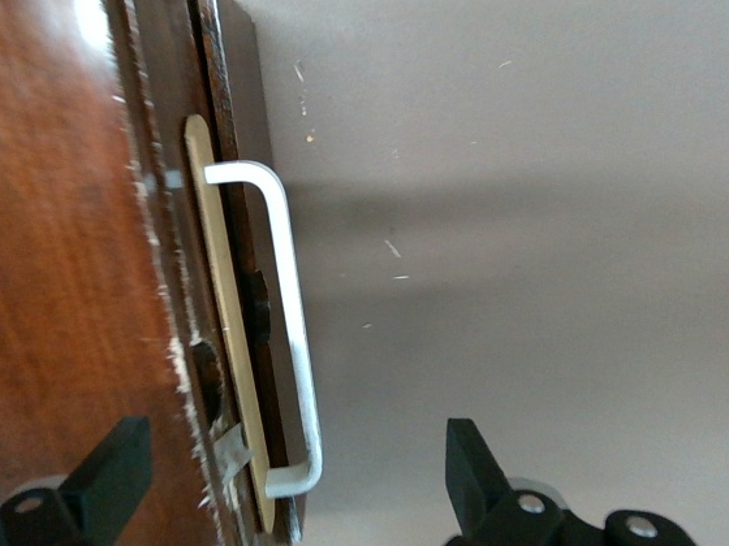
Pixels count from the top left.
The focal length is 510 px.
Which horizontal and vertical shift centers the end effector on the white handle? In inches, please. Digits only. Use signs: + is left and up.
[+0, -2]
